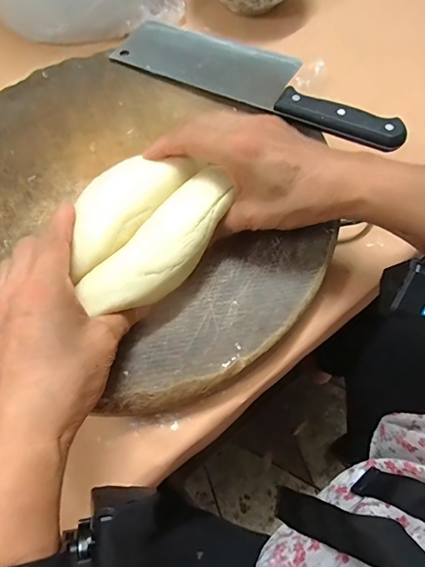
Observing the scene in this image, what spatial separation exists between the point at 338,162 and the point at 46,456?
232 millimetres

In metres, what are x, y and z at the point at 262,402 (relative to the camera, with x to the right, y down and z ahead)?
(0.121, 0.288, 0.956)

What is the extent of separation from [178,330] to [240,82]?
246mm

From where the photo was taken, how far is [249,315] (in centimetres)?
28.5

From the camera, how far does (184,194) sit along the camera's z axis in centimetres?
27.0

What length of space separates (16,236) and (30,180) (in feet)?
0.185

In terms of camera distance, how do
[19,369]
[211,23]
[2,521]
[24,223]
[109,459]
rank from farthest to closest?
[211,23], [24,223], [109,459], [19,369], [2,521]

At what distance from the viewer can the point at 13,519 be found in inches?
6.82

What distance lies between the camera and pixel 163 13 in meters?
0.463

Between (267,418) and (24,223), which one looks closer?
(24,223)

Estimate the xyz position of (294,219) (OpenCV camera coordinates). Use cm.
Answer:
(5.5, -4.3, 26.3)

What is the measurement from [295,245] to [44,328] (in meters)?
0.193

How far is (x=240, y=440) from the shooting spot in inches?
36.79

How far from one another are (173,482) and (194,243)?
2.359 feet

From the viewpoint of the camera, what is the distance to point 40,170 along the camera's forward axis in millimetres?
349

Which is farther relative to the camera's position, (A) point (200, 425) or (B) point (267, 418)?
(B) point (267, 418)

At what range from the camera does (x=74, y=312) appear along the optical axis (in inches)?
8.61

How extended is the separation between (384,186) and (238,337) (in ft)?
0.445

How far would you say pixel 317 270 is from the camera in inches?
11.66

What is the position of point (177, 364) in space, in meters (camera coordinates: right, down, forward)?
(-0.025, 0.056, 0.273)

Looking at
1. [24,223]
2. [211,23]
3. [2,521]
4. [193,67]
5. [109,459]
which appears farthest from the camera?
[211,23]

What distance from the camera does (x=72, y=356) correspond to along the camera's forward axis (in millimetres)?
207

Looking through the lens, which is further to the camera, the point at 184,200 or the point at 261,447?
the point at 261,447
